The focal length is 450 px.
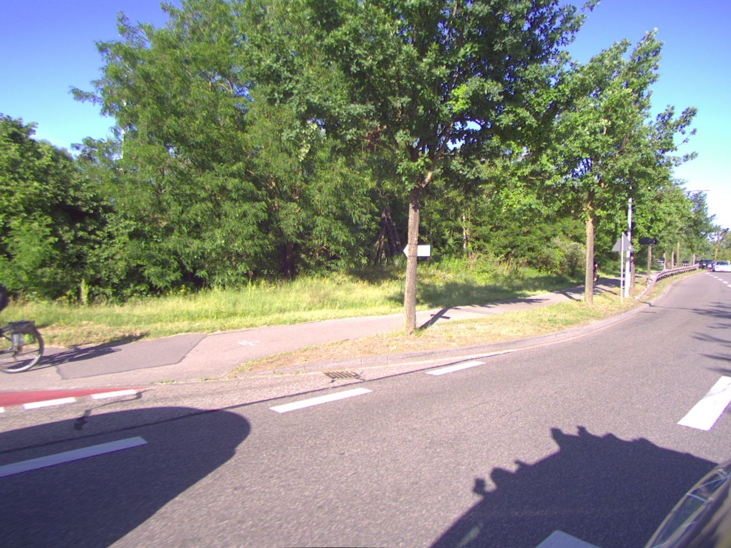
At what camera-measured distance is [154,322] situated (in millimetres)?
10781

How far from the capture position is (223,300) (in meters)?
12.2

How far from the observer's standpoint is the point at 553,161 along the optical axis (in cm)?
1703

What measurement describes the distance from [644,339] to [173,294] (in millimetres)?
13031

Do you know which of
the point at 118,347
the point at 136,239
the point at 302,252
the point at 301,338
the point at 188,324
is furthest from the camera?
the point at 302,252

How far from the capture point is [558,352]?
8.91 m

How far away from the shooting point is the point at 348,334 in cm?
1010

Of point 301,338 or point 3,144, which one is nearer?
point 301,338

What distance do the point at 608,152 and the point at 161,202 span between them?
15.1 meters

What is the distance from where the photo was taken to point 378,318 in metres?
12.1

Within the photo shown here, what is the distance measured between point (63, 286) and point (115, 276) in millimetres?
1475

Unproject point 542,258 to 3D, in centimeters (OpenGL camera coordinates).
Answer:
(1457, 122, -3850)

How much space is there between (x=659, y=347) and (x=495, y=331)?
3.08 meters

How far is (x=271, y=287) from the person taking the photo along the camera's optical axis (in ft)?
57.1

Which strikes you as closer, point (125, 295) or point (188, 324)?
point (188, 324)

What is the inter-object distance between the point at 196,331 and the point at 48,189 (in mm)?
6842

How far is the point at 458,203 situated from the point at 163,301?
24.4 metres

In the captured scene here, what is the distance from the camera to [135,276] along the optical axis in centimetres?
1421

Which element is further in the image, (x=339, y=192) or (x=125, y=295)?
(x=339, y=192)

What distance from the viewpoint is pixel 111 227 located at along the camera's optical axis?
1399cm

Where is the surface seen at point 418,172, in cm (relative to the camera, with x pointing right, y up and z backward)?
(101, 189, -885)

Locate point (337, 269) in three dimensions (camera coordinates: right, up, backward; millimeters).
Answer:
(-1502, 251, -24160)

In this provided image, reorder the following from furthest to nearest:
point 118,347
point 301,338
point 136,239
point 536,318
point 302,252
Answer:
point 302,252 > point 136,239 > point 536,318 > point 301,338 > point 118,347
